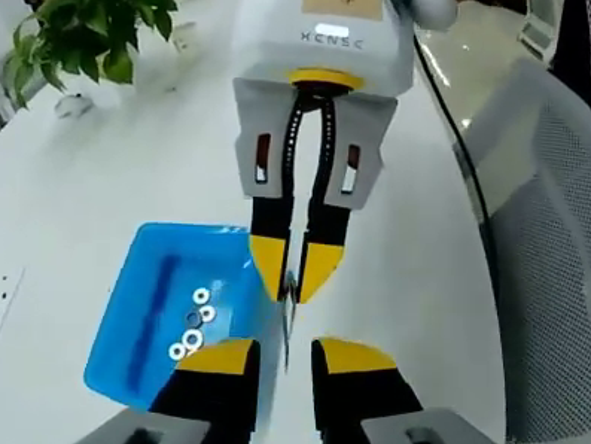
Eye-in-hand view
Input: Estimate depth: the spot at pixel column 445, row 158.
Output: 36.9 cm.
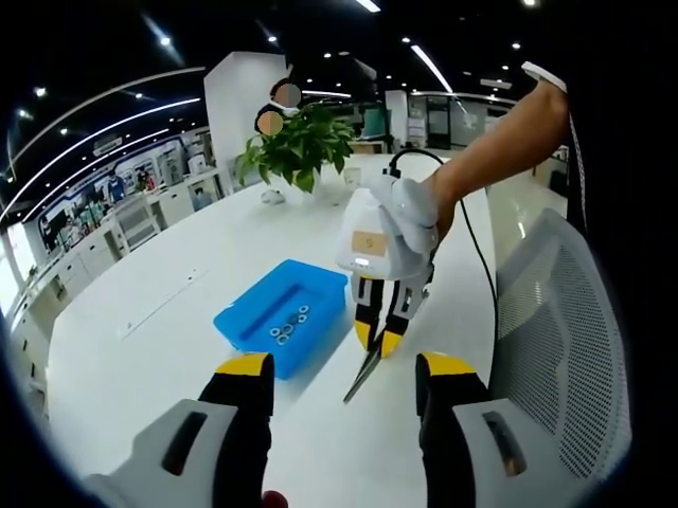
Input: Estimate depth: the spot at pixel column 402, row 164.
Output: 123.8 cm.
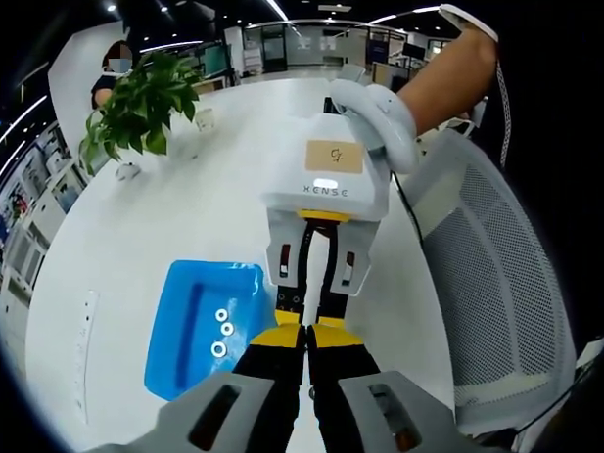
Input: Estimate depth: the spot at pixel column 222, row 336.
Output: 20.8 cm.
